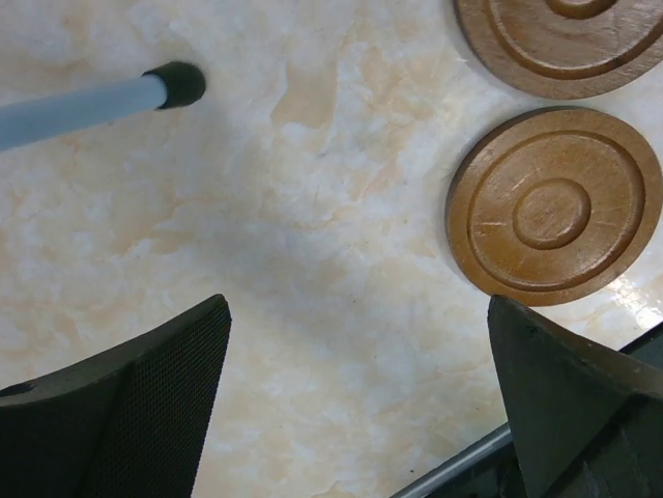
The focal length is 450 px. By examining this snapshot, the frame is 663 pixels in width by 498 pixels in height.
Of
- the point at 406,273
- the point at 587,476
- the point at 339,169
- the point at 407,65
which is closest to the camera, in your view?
the point at 587,476

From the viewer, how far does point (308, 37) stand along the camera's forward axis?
0.678ft

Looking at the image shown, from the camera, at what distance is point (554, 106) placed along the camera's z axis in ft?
0.685

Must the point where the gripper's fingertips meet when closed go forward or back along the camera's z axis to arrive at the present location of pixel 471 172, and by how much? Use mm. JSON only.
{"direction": "forward", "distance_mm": 71}

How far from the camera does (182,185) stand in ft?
0.802

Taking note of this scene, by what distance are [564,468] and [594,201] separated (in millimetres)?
174

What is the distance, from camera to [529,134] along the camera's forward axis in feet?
0.689

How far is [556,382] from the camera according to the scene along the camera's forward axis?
0.314 feet

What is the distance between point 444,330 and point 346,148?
12.7cm

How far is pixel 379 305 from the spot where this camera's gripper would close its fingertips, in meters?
0.123

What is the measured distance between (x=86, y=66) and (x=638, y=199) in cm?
28.4

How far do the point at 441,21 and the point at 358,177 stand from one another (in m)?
0.083

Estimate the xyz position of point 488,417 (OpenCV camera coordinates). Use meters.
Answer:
(0.109, 0.117, 0.303)

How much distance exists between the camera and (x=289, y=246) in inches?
10.07

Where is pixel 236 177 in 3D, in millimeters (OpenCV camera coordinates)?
(-50, -37, 240)

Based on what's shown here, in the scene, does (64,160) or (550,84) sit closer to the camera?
(550,84)

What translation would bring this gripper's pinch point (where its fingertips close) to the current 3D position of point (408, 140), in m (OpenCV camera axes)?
(0.030, -0.074, 0.074)

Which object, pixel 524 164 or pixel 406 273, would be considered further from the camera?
pixel 406 273

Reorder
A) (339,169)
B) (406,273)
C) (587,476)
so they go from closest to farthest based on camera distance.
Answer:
(587,476) < (339,169) < (406,273)

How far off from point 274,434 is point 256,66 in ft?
0.809

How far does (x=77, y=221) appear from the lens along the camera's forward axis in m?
0.259

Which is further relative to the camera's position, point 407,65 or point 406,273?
point 406,273

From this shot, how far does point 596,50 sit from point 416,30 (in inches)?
3.16

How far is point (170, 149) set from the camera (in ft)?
0.775

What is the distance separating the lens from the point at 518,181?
0.730 ft

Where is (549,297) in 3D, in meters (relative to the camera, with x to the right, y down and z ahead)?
(0.126, 0.028, 0.250)

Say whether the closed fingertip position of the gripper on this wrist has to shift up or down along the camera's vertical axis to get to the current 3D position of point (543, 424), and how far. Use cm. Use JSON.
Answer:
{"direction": "down", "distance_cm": 2.2}
